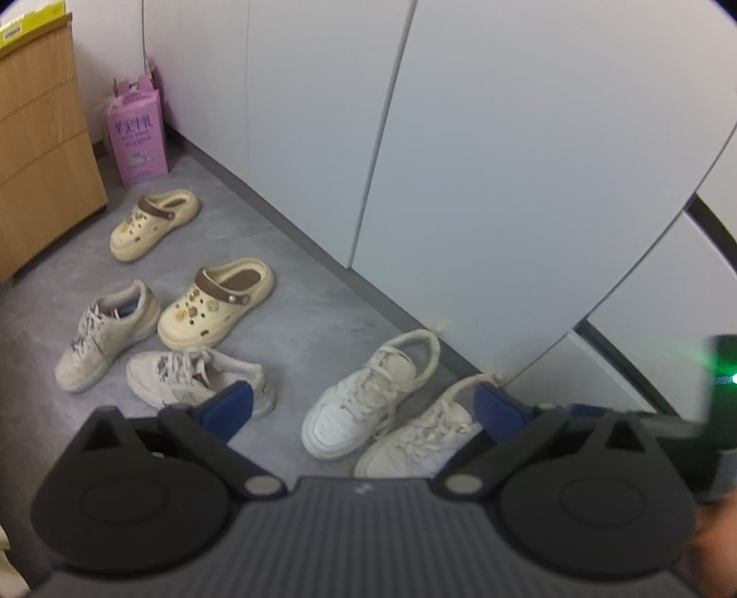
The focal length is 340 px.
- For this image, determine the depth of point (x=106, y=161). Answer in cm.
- approx. 86 cm
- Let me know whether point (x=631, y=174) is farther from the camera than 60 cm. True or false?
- false
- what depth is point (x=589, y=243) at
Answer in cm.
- approx. 31 cm
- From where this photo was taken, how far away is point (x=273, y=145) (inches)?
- approx. 23 in
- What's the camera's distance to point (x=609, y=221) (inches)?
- approx. 11 in
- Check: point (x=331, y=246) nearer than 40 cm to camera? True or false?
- false
